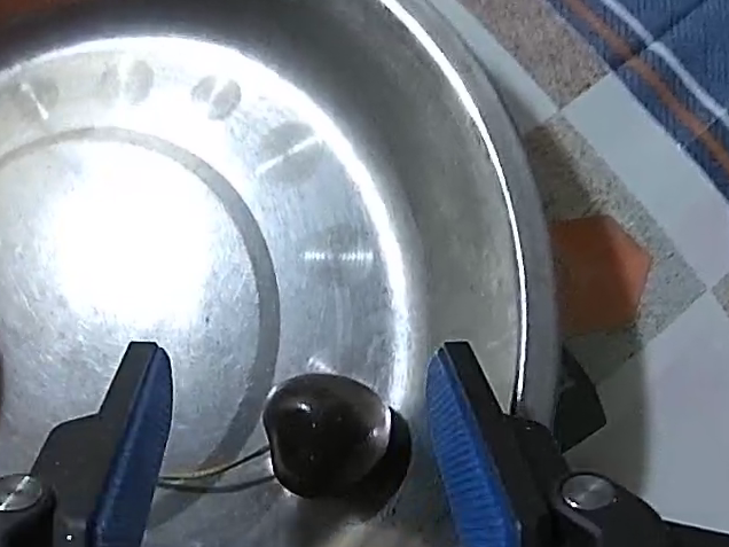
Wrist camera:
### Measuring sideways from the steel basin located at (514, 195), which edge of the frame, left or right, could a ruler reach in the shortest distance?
Right

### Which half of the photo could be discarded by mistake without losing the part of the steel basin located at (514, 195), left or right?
Left

